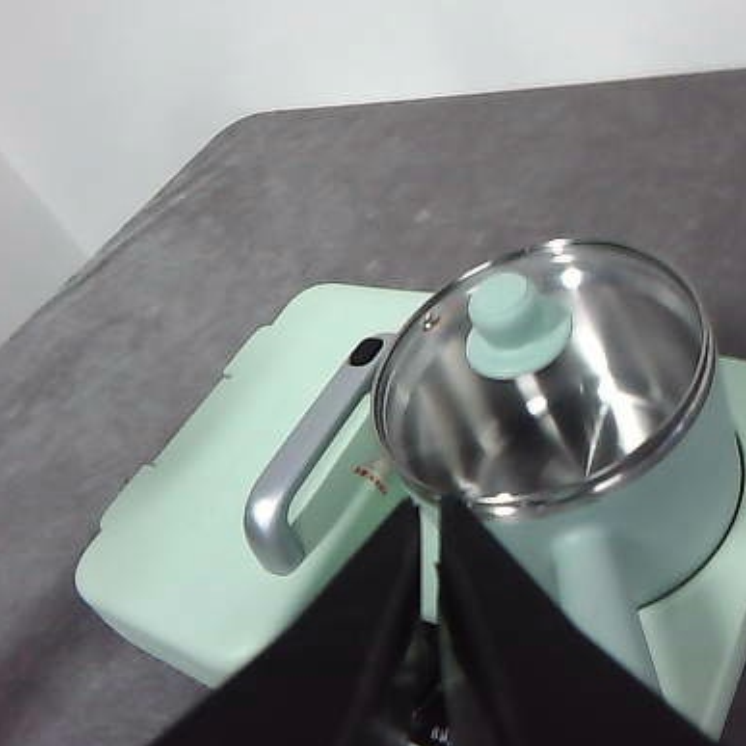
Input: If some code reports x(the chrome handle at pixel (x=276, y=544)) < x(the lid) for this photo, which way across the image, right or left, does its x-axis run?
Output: right
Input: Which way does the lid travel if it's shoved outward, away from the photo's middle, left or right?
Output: right
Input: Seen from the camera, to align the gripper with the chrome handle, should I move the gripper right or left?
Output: left
